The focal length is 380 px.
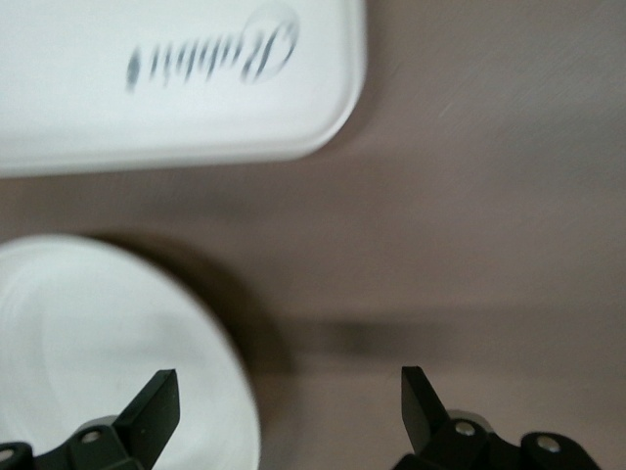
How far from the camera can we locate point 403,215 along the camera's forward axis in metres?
0.175

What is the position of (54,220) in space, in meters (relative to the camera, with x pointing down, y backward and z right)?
(-0.009, -0.217, -0.151)

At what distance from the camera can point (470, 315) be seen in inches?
7.06

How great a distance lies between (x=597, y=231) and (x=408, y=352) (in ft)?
0.328

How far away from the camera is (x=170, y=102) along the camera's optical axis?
0.180 meters

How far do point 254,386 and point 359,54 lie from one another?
7.07 inches

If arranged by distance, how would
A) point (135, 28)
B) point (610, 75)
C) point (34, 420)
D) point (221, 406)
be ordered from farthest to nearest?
1. point (34, 420)
2. point (221, 406)
3. point (135, 28)
4. point (610, 75)

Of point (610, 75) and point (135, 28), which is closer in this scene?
point (610, 75)

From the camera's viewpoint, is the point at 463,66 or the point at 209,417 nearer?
the point at 463,66

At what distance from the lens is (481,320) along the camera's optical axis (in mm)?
179

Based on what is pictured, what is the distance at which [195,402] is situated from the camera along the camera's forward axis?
8.67 inches

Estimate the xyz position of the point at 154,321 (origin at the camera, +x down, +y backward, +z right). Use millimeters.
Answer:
(48, -214, -92)

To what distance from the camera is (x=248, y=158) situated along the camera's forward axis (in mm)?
182

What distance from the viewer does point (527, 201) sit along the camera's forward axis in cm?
16.3

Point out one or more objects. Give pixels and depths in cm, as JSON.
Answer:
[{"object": "tray", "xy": [176, 89], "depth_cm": 17.8}, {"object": "plate", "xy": [97, 353], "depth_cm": 23.1}]

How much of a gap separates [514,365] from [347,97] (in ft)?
0.485

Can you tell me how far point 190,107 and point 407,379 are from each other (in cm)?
15.2

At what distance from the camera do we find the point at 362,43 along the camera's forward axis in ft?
0.523
